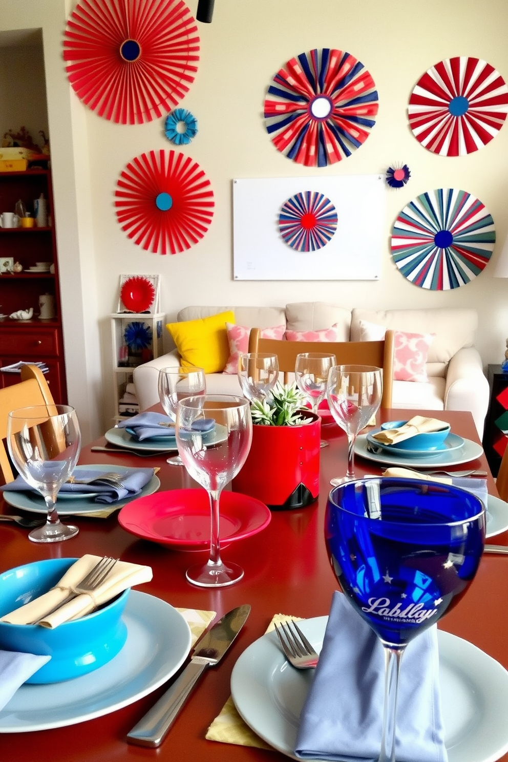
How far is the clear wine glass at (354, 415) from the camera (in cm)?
98.9
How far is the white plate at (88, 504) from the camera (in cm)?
92.9
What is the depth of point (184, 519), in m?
0.831
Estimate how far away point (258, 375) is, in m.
1.209
